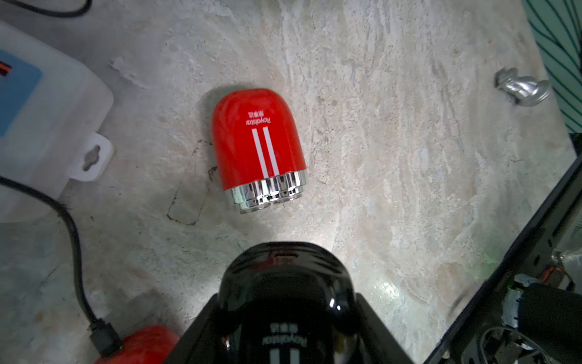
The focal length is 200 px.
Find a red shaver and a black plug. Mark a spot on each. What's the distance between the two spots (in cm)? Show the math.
Red shaver: pixel (255, 138), depth ≈ 12.2 cm
Black plug: pixel (106, 339), depth ≈ 10.8 cm
Offset in the image plane ≈ 12.8 cm
Depth offset = 12.2 - 10.8 = 1.4 cm
Straight-line distance = sqrt(offset in the image plane^2 + depth offset^2) = sqrt(12.8^2 + 1.4^2) = 12.9 cm
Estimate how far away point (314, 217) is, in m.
0.167
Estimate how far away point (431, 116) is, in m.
0.214
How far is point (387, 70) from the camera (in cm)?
19.8
